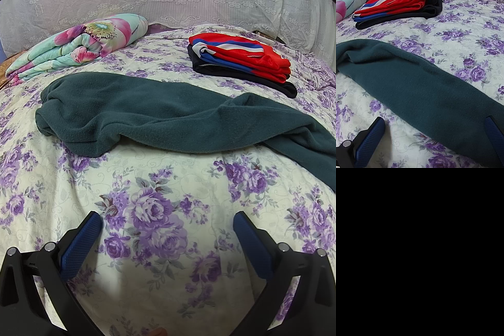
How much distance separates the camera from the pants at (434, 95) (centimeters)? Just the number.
11.5
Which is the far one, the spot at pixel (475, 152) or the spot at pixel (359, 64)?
spot at pixel (359, 64)
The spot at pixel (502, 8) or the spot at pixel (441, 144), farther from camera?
spot at pixel (502, 8)
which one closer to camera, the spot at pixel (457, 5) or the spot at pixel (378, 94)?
spot at pixel (378, 94)
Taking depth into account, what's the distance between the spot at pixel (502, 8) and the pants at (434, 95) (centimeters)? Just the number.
47.7
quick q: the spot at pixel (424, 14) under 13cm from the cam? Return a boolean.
false
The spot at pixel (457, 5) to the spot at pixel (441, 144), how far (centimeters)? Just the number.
40.6
